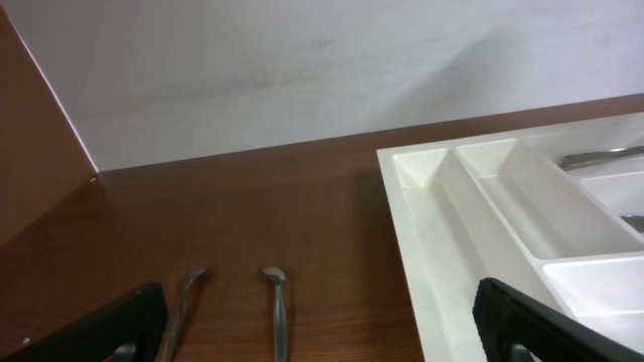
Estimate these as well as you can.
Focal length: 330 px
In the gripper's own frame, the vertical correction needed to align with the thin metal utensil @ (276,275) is 15.8 cm down.
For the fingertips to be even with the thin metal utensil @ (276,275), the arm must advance 18.5 cm.
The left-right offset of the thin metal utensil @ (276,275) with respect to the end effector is 4.7 cm left.
